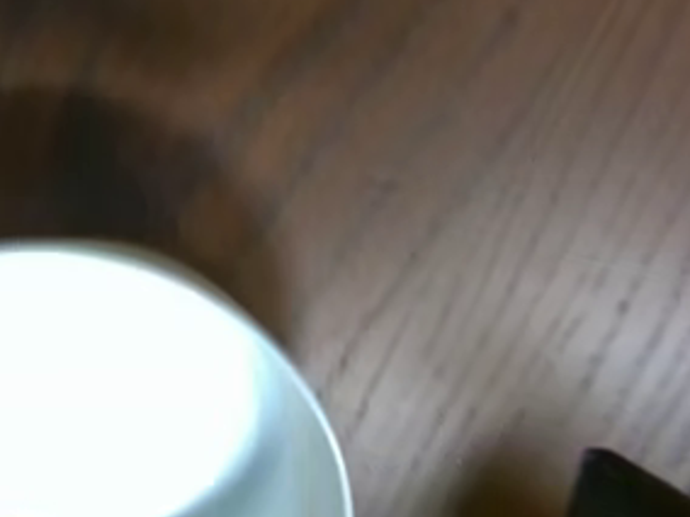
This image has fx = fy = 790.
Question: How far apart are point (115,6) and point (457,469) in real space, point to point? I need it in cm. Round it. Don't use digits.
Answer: fourteen centimetres

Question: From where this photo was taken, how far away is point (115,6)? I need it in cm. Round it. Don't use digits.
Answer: seventeen centimetres

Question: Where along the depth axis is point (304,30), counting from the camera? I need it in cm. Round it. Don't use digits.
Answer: eighteen centimetres

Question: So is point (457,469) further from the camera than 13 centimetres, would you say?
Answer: yes

